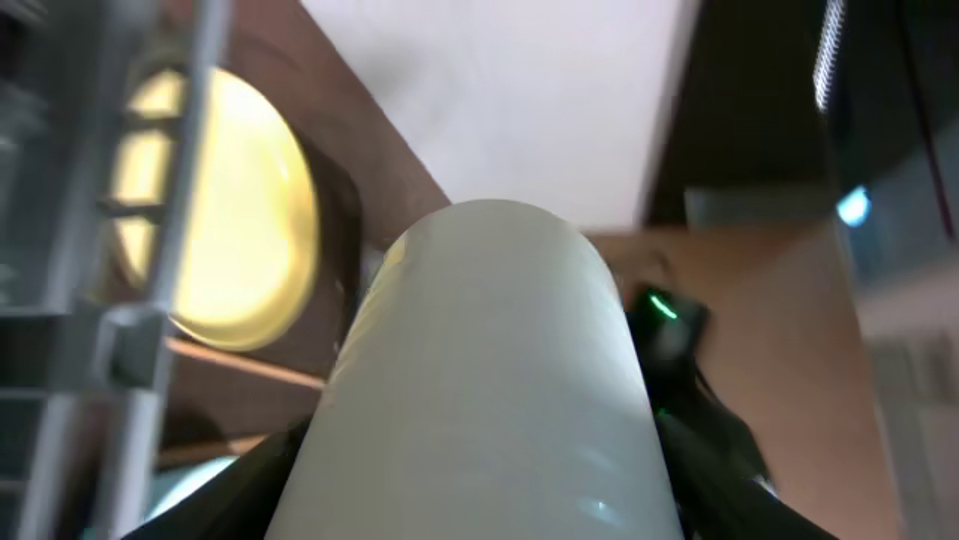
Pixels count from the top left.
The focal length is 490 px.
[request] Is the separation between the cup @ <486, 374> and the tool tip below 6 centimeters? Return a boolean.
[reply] true
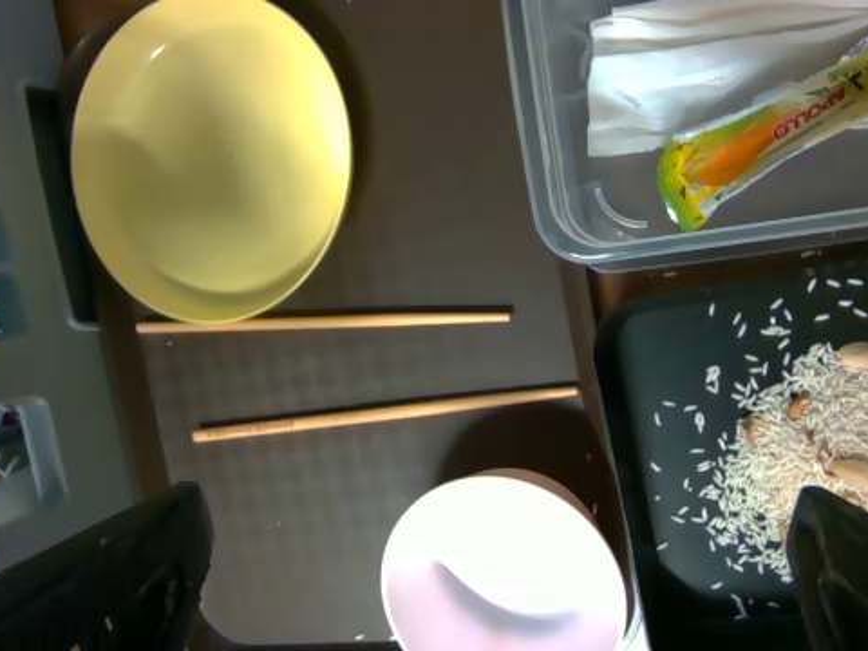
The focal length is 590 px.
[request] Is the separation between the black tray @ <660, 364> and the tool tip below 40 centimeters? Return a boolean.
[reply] true
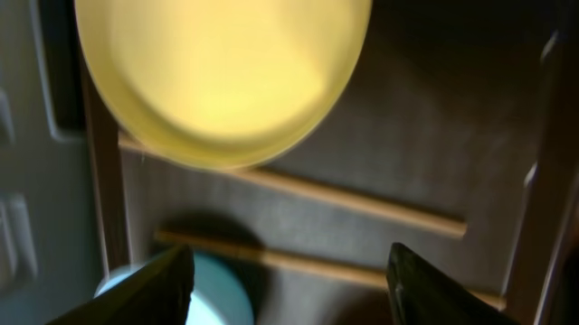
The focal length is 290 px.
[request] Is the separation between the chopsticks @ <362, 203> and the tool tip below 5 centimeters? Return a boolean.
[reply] false
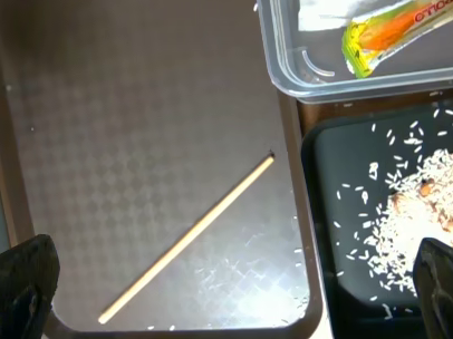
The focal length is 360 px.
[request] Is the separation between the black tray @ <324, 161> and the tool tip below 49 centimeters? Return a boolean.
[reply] true
